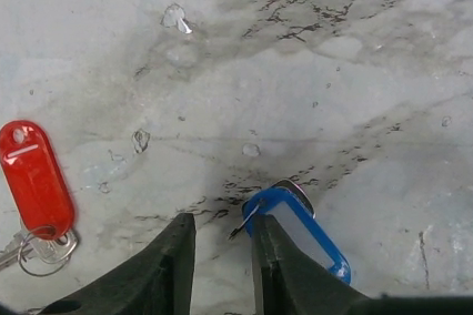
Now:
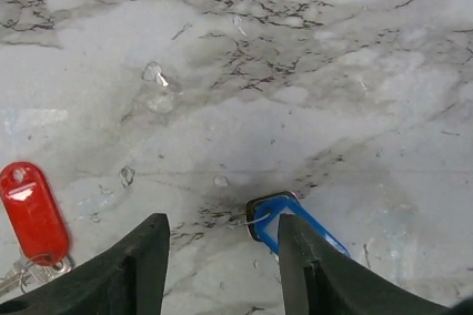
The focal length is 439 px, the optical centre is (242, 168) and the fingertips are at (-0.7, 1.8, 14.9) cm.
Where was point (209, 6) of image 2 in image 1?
out of view
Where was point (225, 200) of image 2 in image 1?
[255, 172]
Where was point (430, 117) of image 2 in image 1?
out of view
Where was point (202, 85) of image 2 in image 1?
[232, 34]
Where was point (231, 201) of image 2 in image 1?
[262, 174]
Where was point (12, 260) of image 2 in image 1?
[13, 231]
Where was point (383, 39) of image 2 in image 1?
out of view
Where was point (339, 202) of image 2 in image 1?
[392, 180]
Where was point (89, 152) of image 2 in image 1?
[98, 111]
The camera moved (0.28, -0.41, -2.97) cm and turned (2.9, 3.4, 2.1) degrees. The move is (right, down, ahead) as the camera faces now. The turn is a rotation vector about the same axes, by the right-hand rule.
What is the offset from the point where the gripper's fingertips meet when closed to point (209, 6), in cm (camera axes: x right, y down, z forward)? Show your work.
Same point in image 1: out of view, so can't triangulate
Estimated depth ~ 17.6 cm
Right of the camera = (x - centre x) * depth / focal length = (209 - 242) * 17.6 / 439 = -1.3 cm
Down from the camera = (y - centre y) * depth / focal length = (6 - 168) * 17.6 / 439 = -6.5 cm
Offset = (right, down, depth) - fingertips = (-1.3, -6.5, 17.6) - (-0.7, 1.8, 14.9) = (-0.6, -8.3, 2.7) cm
Is that point where the fingertips would close? no
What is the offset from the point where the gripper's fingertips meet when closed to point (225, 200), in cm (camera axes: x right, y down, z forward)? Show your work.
Same point in image 1: (255, 172)
Lens distortion: small
Corrected for the turn = (255, 172) rotated by (-2.9, -3.4, -2.1) degrees = (229, 194)
Parallax in y = 194 - 200 = -6 px, too small to triangulate
Estimated depth ~ 18.8 cm
Right of the camera = (x - centre x) * depth / focal length = (225 - 242) * 18.8 / 439 = -0.7 cm
Down from the camera = (y - centre y) * depth / focal length = (200 - 168) * 18.8 / 439 = 1.4 cm
Offset = (right, down, depth) - fingertips = (-0.7, 1.4, 18.8) - (-0.7, 1.8, 14.9) = (0.0, -0.4, 3.9) cm
Is that point where the fingertips would close? no
